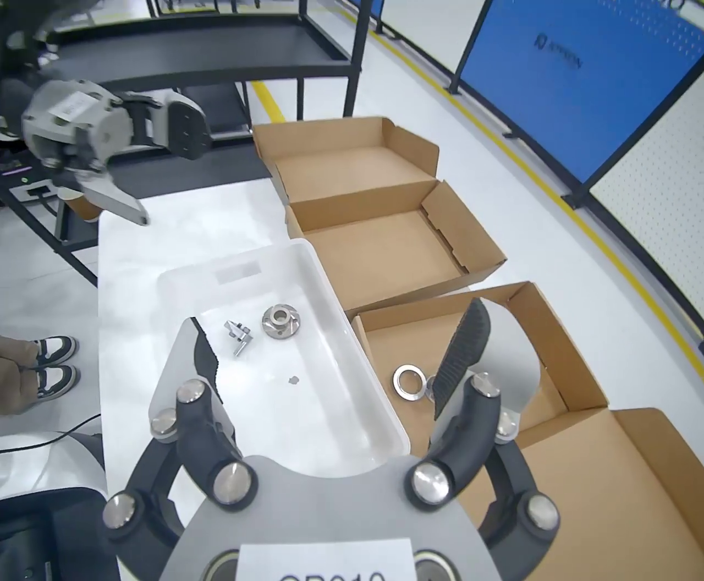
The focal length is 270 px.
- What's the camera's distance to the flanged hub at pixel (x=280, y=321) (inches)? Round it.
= 15
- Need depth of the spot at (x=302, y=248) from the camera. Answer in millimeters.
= 359
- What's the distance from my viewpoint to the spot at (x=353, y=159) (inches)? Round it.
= 23
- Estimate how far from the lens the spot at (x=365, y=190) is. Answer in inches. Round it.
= 19
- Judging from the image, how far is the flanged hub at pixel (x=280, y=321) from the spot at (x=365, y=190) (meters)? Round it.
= 0.28
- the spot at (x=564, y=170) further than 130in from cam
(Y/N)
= N
